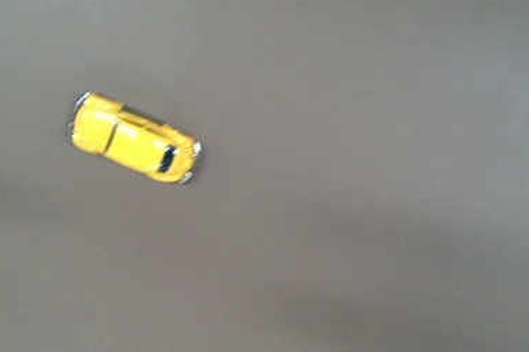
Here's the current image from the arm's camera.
Is the width of the yellow beetle car above 0.8 inches?
Answer: Yes
camera to the yellow beetle car distance pls
Answer in inches.
Answer: 17.6 inches
Check the length of the yellow beetle car. Answer in inches.
Answer: 4.3 inches
